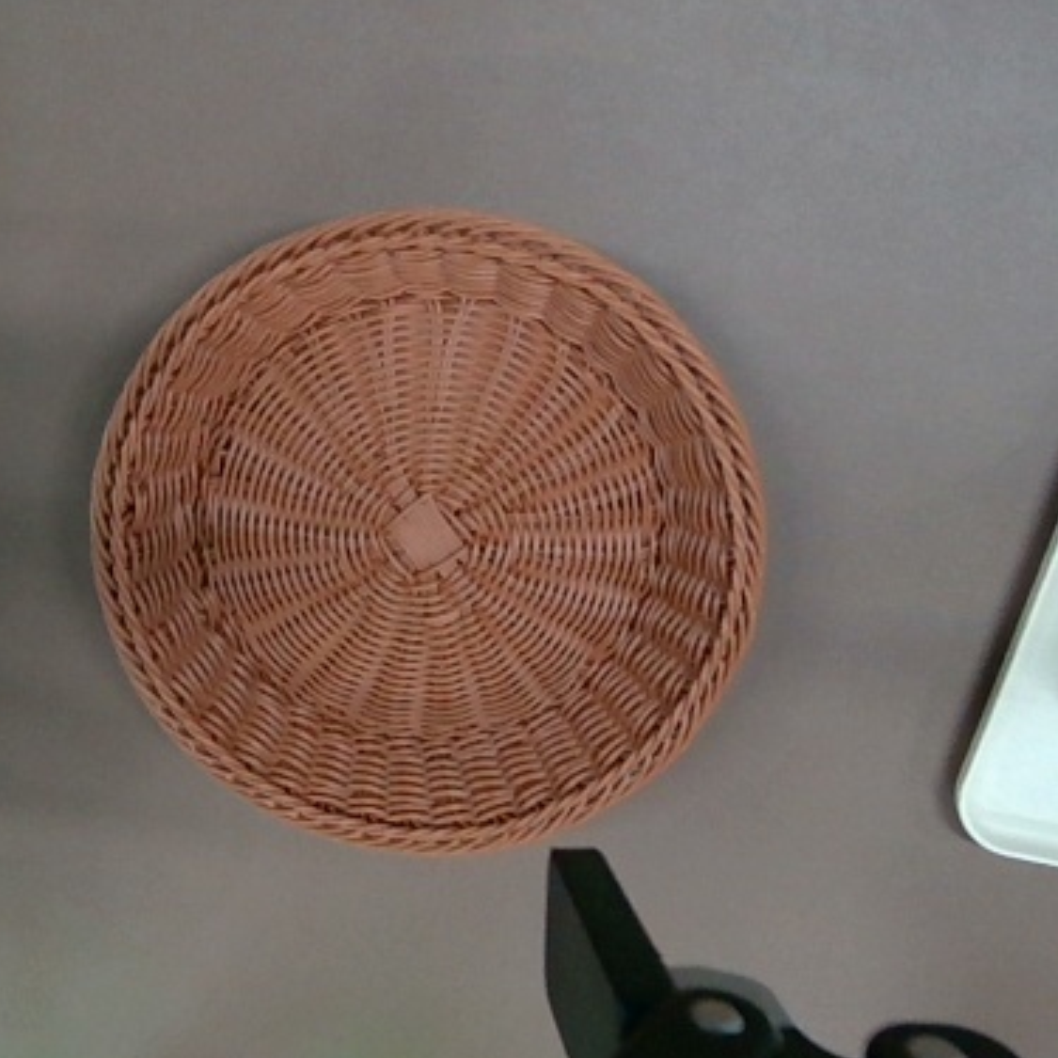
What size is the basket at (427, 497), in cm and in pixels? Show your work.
Actual span ≈ 29.0 cm
Opposite edges: (94, 530), (763, 530)
Span in pixels = 763 − 94 = 669 px
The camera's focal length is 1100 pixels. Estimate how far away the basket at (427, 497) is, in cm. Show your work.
Distance from the camera = focal length × actual span ÷ span in pixels = 1100 × 29.0 ÷ 669 = 47.7 cm
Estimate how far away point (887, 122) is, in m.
0.463
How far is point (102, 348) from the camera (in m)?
0.520
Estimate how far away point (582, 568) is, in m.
0.515
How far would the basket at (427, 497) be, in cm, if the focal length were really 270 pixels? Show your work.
Distance from the camera = focal length × actual span ÷ span in pixels = 270 × 29.0 ÷ 669 = 11.7 cm
